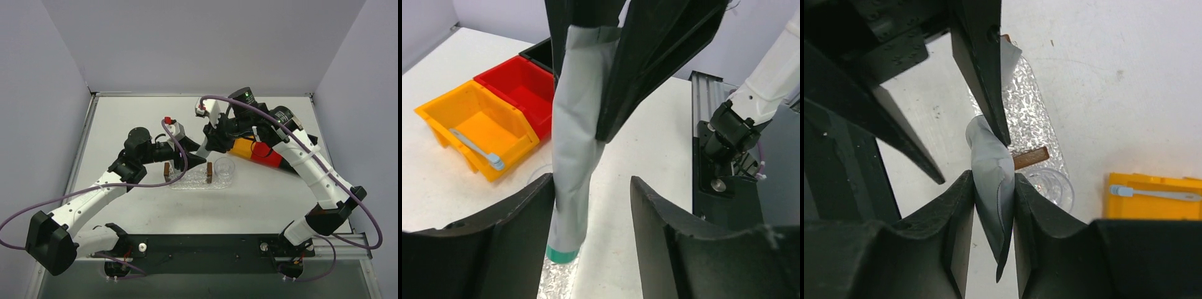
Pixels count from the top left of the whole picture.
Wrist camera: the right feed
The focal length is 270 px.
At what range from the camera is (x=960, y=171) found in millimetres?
460

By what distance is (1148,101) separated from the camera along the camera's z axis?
46.1 centimetres

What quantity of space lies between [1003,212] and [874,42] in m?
0.102

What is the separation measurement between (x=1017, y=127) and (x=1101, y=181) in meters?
0.173

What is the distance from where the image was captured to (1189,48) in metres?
0.459

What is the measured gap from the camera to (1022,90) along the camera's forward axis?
1.493 ft

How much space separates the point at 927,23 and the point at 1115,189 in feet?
1.180

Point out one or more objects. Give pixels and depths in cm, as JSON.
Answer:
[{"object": "tray", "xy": [1027, 98], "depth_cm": 45.6}, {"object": "toothpaste", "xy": [993, 155], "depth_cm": 13.6}]

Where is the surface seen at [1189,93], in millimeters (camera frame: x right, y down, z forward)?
(326, -98, 461)

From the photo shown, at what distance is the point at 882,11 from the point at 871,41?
0.021 m

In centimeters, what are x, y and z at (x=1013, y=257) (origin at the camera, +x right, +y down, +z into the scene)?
(1.8, 18.9, 46.4)

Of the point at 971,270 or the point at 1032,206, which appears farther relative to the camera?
the point at 971,270

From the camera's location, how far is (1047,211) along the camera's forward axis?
88mm

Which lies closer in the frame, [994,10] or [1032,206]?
[1032,206]

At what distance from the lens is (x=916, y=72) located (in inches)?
17.97

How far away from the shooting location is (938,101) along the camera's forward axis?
18.02 inches

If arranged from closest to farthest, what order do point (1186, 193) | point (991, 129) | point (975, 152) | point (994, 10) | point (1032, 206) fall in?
1. point (1032, 206)
2. point (994, 10)
3. point (975, 152)
4. point (991, 129)
5. point (1186, 193)

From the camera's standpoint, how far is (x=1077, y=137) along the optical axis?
461 mm
